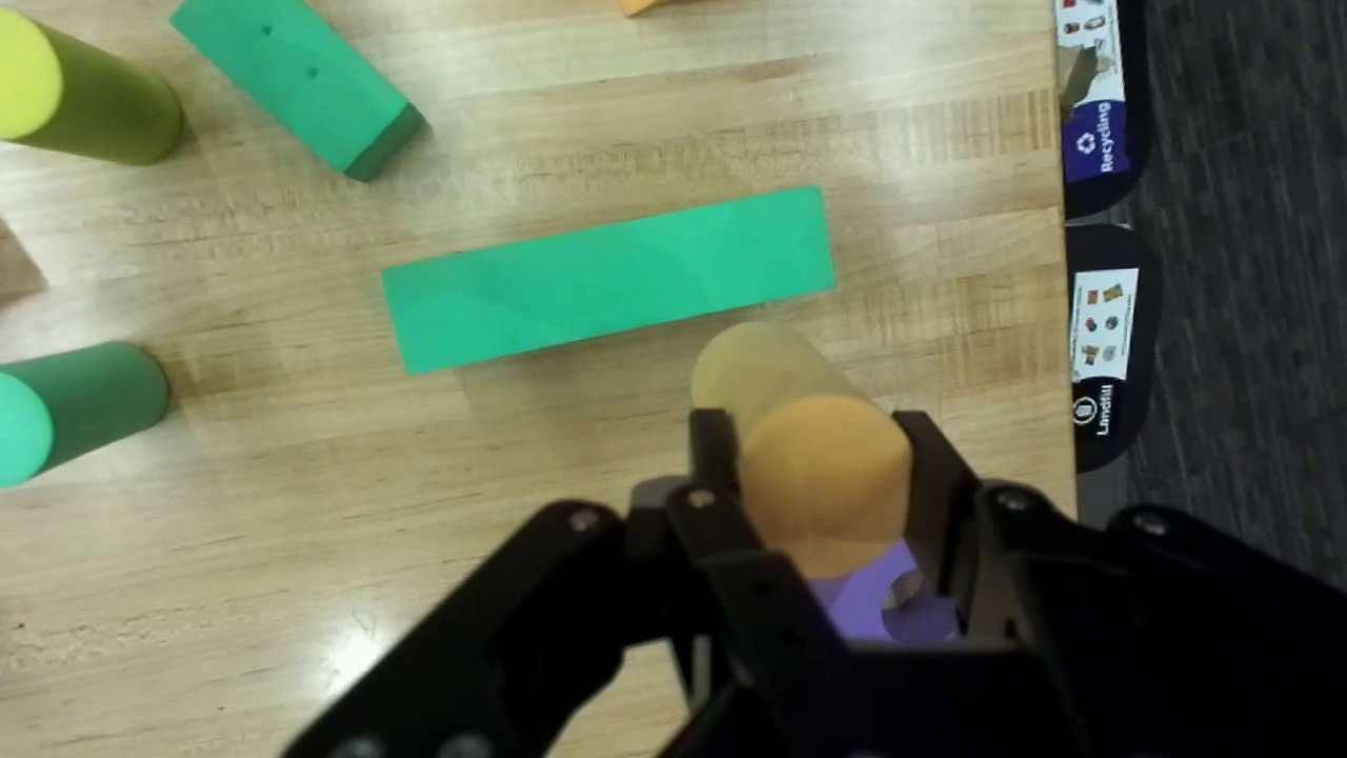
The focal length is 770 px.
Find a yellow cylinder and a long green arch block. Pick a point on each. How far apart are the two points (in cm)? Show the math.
Yellow cylinder: at (115, 100), depth ~ 25.9 cm
Long green arch block: at (610, 279), depth ~ 26.0 cm
Difference in the image plane ~ 17.6 cm
Depth difference = 26.0 - 25.9 = 0.1 cm
Total distance = sqrt(difference in the image plane**2 + depth difference**2) = sqrt(17.6**2 + 0.1**2) = 17.6 cm
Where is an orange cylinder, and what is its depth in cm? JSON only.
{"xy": [826, 483], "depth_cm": 14.5}
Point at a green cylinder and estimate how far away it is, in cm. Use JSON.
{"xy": [105, 405], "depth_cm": 27.6}
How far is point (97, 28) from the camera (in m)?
0.295
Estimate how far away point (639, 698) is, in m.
0.368
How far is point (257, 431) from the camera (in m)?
0.327
